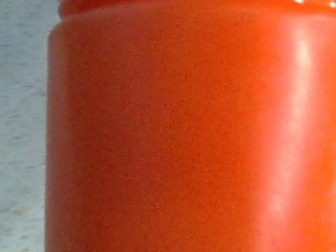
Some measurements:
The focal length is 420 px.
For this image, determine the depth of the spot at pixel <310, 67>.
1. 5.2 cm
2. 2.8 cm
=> 1.
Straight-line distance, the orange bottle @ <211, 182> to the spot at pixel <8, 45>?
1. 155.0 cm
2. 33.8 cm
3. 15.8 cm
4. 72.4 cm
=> 2.
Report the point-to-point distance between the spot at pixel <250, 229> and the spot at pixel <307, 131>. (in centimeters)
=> 1.4 cm
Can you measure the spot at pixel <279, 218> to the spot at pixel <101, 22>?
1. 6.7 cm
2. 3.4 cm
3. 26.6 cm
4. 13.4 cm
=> 2.
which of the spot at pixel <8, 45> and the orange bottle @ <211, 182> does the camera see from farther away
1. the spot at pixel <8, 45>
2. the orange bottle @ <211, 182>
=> 1.
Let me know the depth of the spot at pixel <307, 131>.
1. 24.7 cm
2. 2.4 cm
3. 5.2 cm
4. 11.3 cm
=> 3.
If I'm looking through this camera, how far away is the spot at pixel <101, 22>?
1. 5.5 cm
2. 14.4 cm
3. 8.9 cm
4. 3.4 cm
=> 1.
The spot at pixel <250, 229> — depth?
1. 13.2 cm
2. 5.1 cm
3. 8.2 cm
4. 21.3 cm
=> 2.
